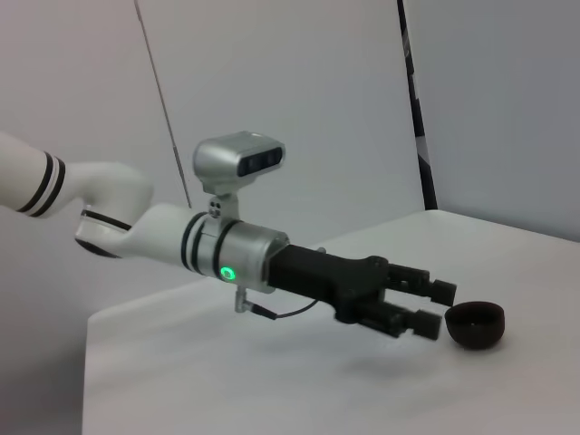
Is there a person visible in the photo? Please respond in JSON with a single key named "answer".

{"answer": "no"}

Ranking the spot at (x=45, y=180) and the spot at (x=213, y=133) by distance from the camera, which comes out farther?

That's the spot at (x=213, y=133).

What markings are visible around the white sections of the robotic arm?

Dark bands encircle the white sections of the arm.

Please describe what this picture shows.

The picture shows a white robotic arm with a mounted camera and a black gripper reaching towards a small, dark, round container on a white surface.

Does the spot at (x=256, y=405) or the spot at (x=58, y=363) sit farther from the camera?

I'd go with the spot at (x=58, y=363).

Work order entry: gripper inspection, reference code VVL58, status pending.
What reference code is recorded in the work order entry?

The recorded reference code is VVL58.

Is the spot at (x=506, y=394) or is the spot at (x=113, y=206) the farther one from the camera?

The spot at (x=113, y=206) sits farther back.

Which lies at the greater depth: the spot at (x=143, y=95) or the teacup at (x=477, y=324)?

The farther one is the spot at (x=143, y=95).

